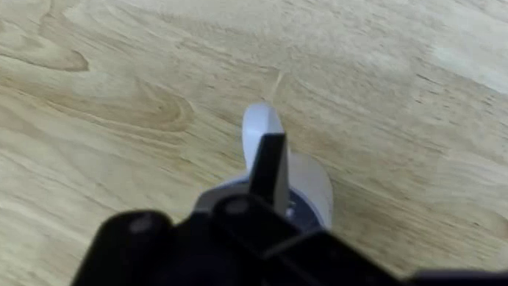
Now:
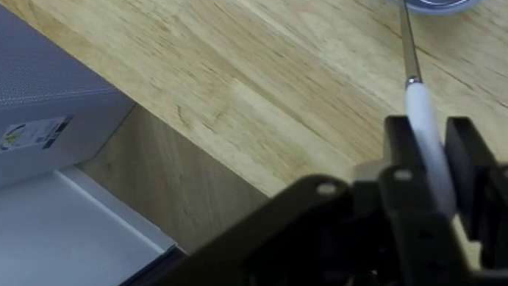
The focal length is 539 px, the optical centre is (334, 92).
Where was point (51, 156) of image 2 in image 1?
out of view
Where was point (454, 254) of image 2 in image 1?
on the gripper
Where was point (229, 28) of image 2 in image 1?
hidden
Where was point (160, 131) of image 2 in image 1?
hidden
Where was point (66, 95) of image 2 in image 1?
out of view
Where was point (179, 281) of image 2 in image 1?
on the gripper
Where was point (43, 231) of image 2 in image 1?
out of view
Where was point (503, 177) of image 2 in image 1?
on the gripper
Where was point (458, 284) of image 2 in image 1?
on the gripper
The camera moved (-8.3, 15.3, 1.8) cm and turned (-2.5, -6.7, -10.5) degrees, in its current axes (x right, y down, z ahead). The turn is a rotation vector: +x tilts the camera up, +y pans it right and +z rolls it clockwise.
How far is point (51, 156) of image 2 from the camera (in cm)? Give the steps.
In image 1: out of view, so can't triangulate
Depth by eye ≈ 110.6 cm
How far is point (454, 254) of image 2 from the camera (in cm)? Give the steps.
In image 1: it moves with the camera, so can't triangulate
Depth by eye ≈ 9.2 cm
